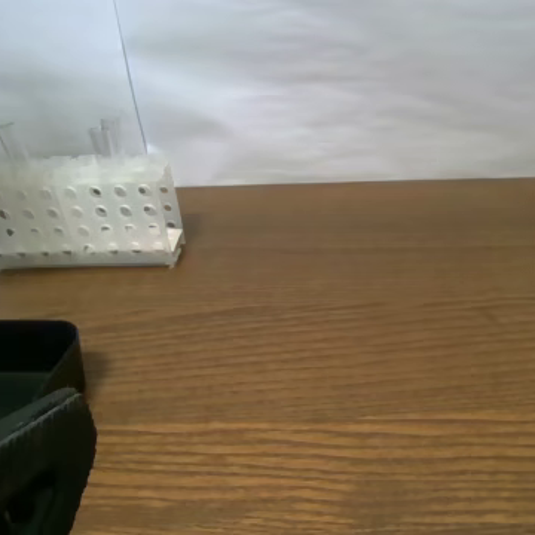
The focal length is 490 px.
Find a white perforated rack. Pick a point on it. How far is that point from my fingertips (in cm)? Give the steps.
Where the fingertips would meet: at (330, 416), depth ~ 9.8 cm
White perforated rack: at (82, 210), depth ~ 43.5 cm
Ahead = object depth - fingertip depth = 43.5 - 9.8 = 33.7 cm
Right of the fingertips ~ -22.2 cm
Down from the fingertips ~ -8.5 cm
Straight-line distance = sqrt(ahead**2 + right**2 + down**2) = sqrt(33.7**2 + (-22.2)**2 + (-8.5)**2) = 41.2 cm
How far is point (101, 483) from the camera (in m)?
0.271
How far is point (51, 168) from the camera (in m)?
0.440
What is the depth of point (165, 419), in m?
0.308
